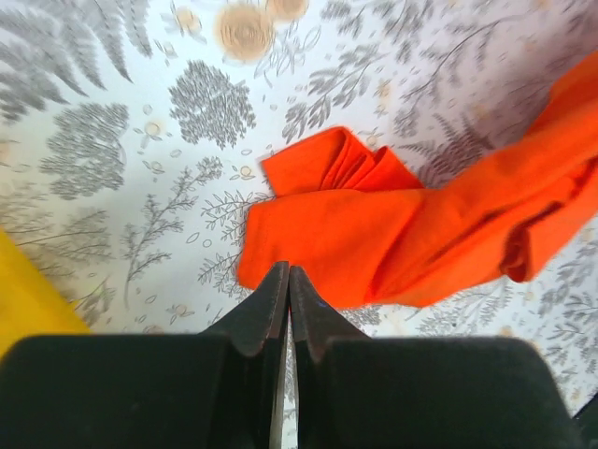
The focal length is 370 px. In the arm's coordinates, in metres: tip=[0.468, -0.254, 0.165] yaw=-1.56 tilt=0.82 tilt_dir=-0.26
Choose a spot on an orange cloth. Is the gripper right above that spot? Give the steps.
Orange cloth: pixel (375, 238)
Where the gripper would land: (239, 233)
Offset right in the image ≈ 0.097 m
Offset up in the image ≈ -0.002 m
Image right, in the arm's axes = (cos(yaw), sin(yaw)) = (cos(-1.56), sin(-1.56)) = (0.011, -1.000)
Image up, in the arm's axes = (-sin(yaw), cos(yaw)) = (1.000, 0.011)
Move = offset right × image right + offset up × image up = 0.097 × (0.011, -1.000) + (-0.002) × (1.000, 0.011) = (-0.001, -0.097) m
Target = tip + move = (0.468, -0.254) + (-0.001, -0.097) = (0.467, -0.351) m
Length of the move = √((-0.001)² + (-0.097)²) = 0.097 m
Lined up (within 0.02 m)? 0.097 ≥ 0.02, so no
